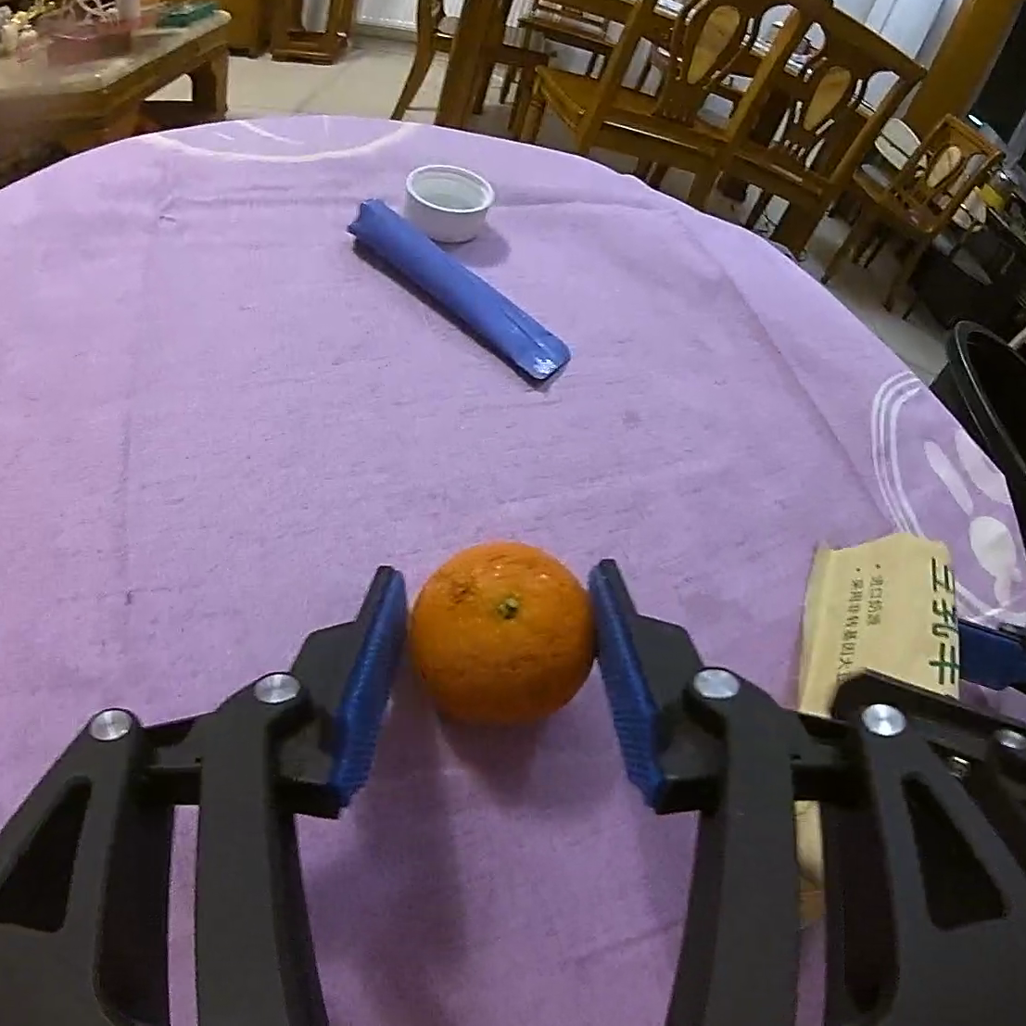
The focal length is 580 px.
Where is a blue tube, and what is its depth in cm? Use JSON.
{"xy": [460, 304], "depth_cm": 17.7}
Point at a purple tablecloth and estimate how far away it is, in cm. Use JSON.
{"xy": [94, 424], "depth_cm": 12.1}
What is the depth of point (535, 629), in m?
0.097
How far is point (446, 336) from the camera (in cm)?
17.2
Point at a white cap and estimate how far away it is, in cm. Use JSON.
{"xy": [450, 202], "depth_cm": 21.8}
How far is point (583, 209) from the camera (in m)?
0.250
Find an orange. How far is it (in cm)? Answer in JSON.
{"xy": [503, 633], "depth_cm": 9.6}
